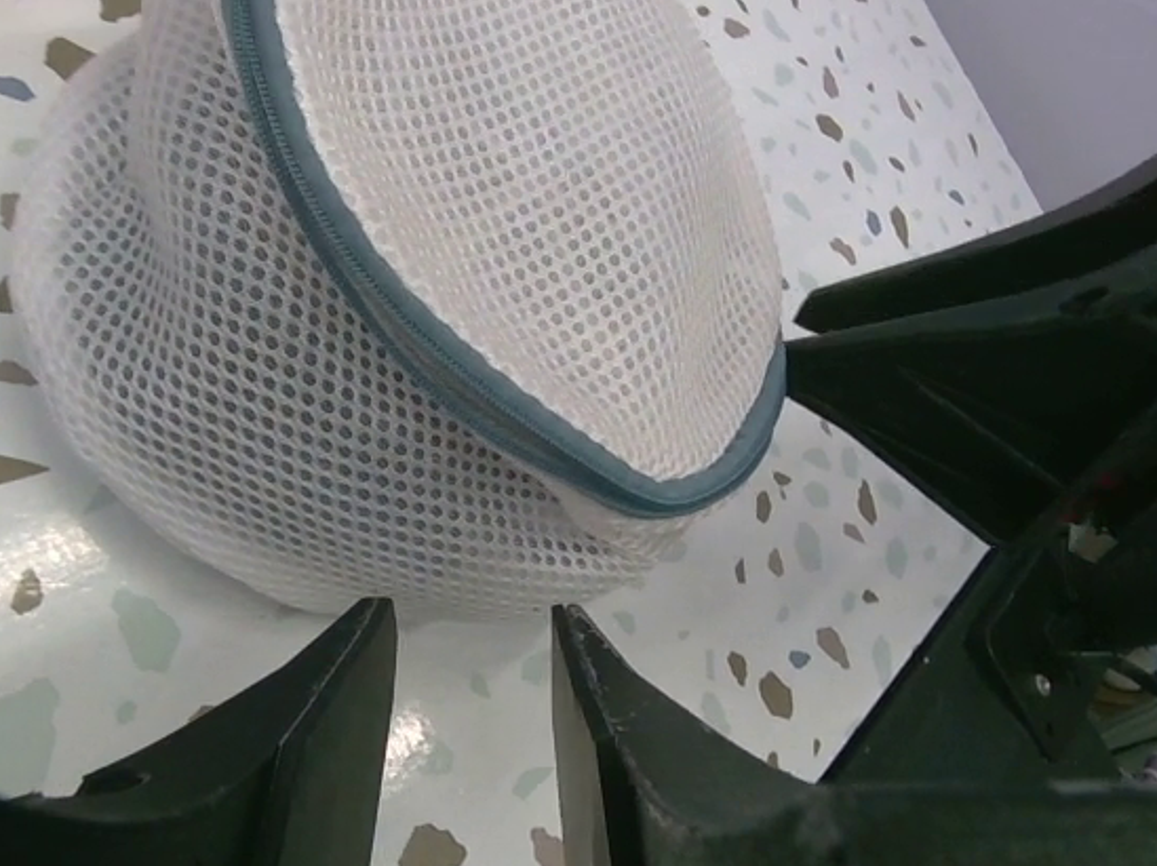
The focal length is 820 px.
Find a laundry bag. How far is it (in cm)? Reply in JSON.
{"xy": [304, 180], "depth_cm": 14.8}
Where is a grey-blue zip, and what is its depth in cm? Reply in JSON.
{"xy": [473, 390], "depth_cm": 15.5}
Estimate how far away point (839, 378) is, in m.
0.221
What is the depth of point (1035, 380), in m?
0.191
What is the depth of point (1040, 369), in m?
0.189
